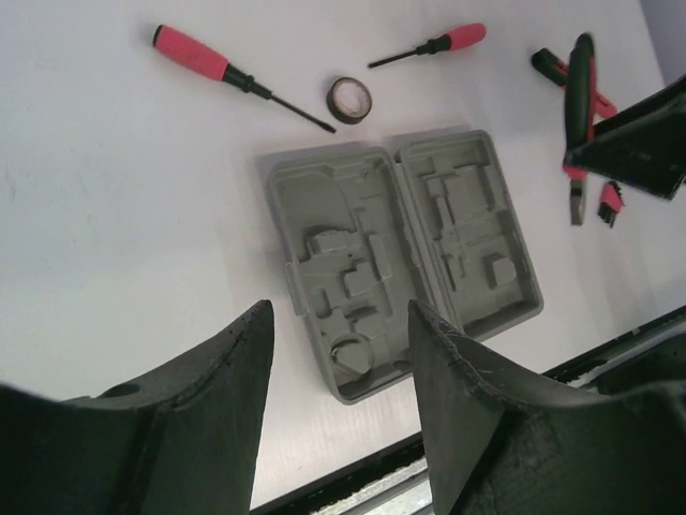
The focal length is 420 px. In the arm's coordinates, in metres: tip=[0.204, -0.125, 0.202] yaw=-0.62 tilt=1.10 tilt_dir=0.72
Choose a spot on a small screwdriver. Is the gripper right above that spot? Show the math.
Small screwdriver: at (179, 47)
Where the gripper would land: (240, 322)
Offset right in the picture ≈ -0.058 m
Offset up in the picture ≈ 0.209 m
Picture right, in the arm's axes = (cos(yaw), sin(yaw)) = (cos(-0.62), sin(-0.62)) = (0.814, -0.581)
Picture up, in the arm's axes = (-sin(yaw), cos(yaw)) = (0.581, 0.814)
Move = offset right × picture right + offset up × picture up = -0.058 × (0.814, -0.581) + 0.209 × (0.581, 0.814) = (0.074, 0.204) m
Goal = tip + move = (0.204, -0.125) + (0.074, 0.204) = (0.278, 0.079) m
Length of the move = √(0.074² + 0.204²) = 0.217 m
Lined up (within 0.02 m)? 0.217 ≥ 0.02, so no
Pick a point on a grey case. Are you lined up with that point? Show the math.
Grey case: at (382, 233)
Where the gripper would land: (240, 322)
Offset right in the picture ≈ 0.125 m
Offset up in the picture ≈ 0.082 m
Picture right, in the arm's axes = (cos(yaw), sin(yaw)) = (cos(-0.62), sin(-0.62)) = (0.814, -0.581)
Picture up, in the arm's axes = (-sin(yaw), cos(yaw)) = (0.581, 0.814)
Move = offset right × picture right + offset up × picture up = 0.125 × (0.814, -0.581) + 0.082 × (0.581, 0.814) = (0.149, -0.006) m
Goal = tip + move = (0.204, -0.125) + (0.149, -0.006) = (0.353, -0.131) m
Length of the move = √(0.149² + (-0.006)²) = 0.149 m
Lined up (within 0.02 m)? 0.149 ≥ 0.02, so no
